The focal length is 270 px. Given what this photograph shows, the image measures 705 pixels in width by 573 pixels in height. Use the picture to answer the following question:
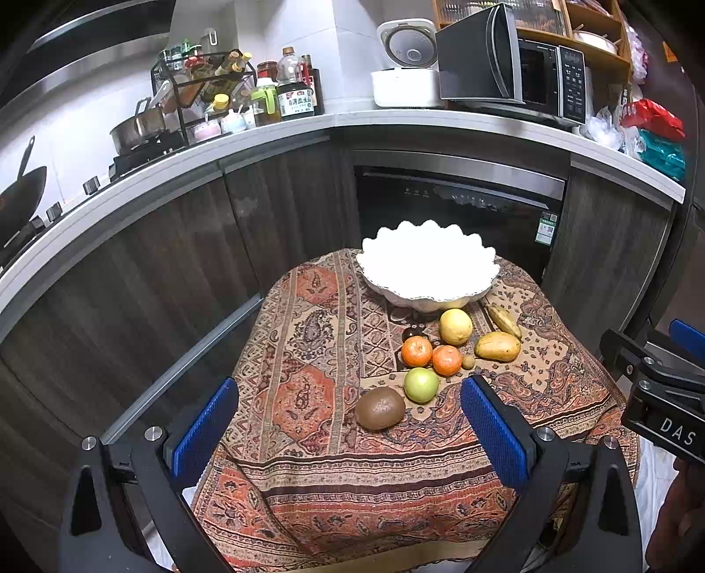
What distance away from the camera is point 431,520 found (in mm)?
222

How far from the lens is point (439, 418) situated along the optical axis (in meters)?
0.325

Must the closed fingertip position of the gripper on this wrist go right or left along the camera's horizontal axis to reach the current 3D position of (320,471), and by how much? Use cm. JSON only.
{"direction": "left", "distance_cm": 3.5}

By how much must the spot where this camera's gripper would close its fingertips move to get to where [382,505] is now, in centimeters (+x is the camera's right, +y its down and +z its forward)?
(3.9, 20.2, 11.3)

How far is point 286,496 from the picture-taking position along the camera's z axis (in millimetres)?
254

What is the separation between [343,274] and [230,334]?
12.30 inches

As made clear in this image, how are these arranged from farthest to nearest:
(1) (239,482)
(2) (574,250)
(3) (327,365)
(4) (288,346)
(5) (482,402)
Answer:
(2) (574,250)
(4) (288,346)
(3) (327,365)
(1) (239,482)
(5) (482,402)

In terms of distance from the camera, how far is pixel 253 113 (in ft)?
2.139

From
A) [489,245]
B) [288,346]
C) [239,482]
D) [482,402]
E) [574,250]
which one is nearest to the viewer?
[482,402]

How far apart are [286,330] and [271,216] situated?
303 mm

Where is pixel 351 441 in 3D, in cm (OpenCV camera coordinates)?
(0.3, 18.3, 31.6)

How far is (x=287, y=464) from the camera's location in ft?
0.942

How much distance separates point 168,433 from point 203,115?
44.65 inches

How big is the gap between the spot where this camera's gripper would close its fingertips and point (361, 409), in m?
0.209

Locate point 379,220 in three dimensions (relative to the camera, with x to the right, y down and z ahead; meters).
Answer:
(0.095, -0.248, 0.820)

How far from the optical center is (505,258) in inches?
25.39

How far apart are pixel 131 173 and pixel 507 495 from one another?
94.6 centimetres

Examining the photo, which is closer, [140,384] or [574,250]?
[140,384]

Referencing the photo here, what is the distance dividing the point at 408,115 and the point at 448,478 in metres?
0.713

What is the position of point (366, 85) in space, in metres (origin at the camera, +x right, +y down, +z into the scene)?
(0.069, -0.821, 0.802)

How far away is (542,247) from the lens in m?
0.557

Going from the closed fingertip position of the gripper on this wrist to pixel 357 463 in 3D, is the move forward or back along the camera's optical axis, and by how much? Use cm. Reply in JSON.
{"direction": "forward", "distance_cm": 16.0}

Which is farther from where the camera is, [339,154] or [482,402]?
[339,154]

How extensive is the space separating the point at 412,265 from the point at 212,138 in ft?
2.272

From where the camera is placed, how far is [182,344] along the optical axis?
0.514 metres

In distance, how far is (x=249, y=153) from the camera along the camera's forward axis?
503mm
